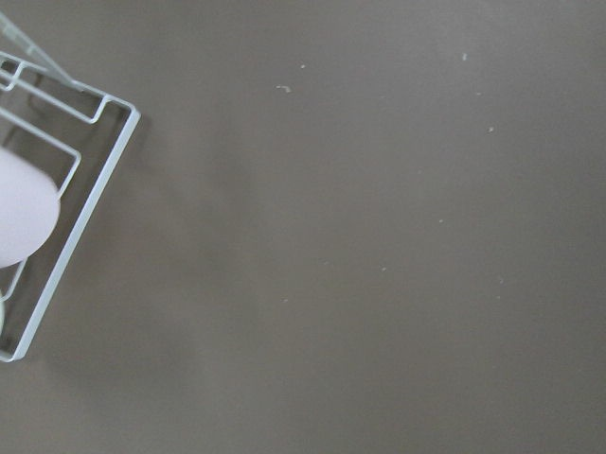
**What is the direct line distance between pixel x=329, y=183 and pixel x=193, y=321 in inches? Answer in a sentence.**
I'd say 6 inches.

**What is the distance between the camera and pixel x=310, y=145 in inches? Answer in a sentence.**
It's roughly 15 inches from the lens.

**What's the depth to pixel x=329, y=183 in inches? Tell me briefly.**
Approximately 15 inches.

